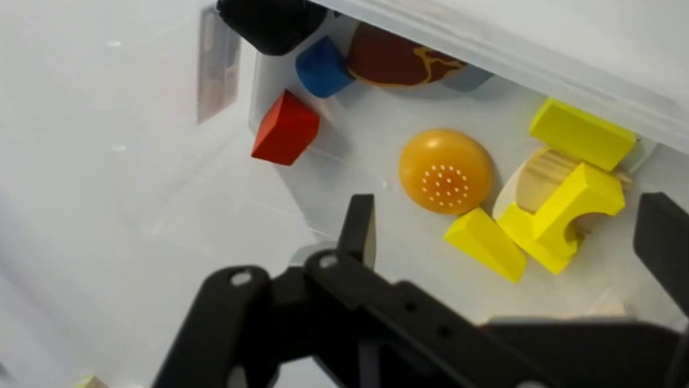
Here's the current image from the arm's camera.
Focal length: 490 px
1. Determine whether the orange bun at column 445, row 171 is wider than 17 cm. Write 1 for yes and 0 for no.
0
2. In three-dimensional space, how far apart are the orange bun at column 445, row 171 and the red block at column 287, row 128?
11.5 cm
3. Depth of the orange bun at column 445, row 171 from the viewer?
35.1 cm
